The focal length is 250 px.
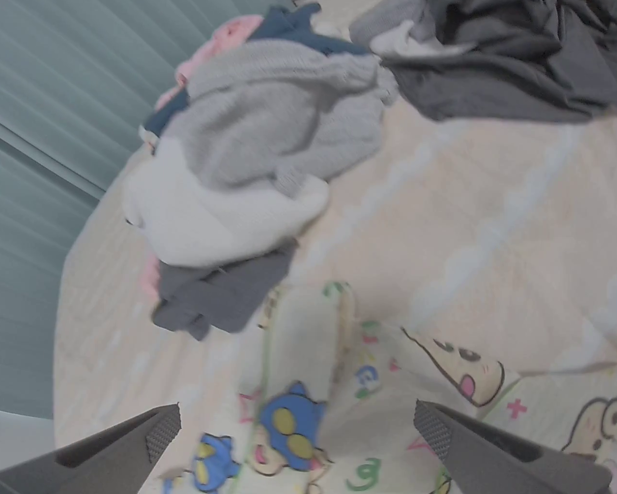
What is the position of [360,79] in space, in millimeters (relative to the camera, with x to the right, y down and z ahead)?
(47, -148, 201)

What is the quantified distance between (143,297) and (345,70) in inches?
12.74

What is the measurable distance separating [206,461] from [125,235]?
43.1 centimetres

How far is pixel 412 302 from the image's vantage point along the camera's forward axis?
131 millimetres

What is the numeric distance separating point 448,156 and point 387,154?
47 mm

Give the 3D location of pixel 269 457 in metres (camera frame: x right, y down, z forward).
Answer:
(-0.019, 0.110, 0.102)

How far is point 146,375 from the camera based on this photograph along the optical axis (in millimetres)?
199

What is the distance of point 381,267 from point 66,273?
96.1 centimetres

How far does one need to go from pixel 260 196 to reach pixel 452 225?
0.399 feet

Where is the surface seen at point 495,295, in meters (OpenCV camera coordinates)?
(0.098, 0.022, 0.112)

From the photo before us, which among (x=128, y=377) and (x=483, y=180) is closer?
(x=483, y=180)

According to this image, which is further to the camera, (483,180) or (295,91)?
(295,91)

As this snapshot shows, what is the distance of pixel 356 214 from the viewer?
177 mm

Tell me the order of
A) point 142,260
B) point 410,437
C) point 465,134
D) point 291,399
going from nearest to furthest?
point 410,437 → point 291,399 → point 465,134 → point 142,260

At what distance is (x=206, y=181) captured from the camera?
15.8cm

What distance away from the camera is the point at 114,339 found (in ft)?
0.86

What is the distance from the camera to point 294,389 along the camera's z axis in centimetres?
11.1

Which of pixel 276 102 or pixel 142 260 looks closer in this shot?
pixel 276 102

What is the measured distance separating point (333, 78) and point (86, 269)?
64.5cm

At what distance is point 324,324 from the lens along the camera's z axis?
0.11 meters

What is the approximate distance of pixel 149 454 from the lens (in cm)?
5.2

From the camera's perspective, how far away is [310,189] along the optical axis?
0.17 metres

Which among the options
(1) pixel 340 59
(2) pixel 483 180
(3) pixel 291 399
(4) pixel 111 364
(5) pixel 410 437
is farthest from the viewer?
(4) pixel 111 364
